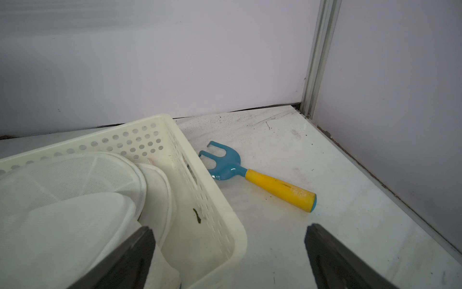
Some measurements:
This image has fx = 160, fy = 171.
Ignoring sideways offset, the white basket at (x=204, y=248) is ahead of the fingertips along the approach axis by 5 cm.
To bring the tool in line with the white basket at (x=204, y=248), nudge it left.
